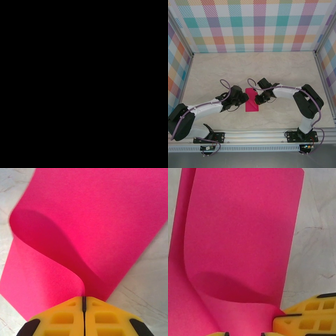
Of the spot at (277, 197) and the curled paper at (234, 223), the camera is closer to the curled paper at (234, 223).
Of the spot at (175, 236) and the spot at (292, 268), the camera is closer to the spot at (175, 236).
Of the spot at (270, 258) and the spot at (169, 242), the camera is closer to the spot at (169, 242).
